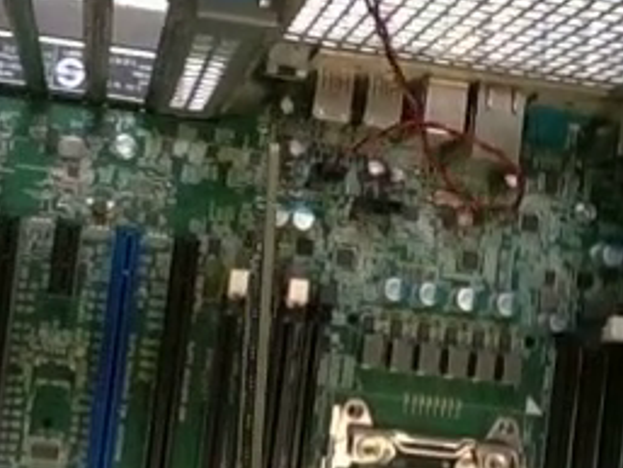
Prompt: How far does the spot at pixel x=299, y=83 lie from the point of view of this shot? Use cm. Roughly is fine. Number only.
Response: 34

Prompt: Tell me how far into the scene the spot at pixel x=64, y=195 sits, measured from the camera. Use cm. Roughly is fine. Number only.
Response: 33

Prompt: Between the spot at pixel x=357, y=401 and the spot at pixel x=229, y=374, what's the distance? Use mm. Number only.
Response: 47

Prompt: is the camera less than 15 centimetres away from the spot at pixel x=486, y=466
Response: No

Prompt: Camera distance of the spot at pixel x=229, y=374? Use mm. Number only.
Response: 332

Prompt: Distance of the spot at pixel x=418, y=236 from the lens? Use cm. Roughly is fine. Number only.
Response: 35

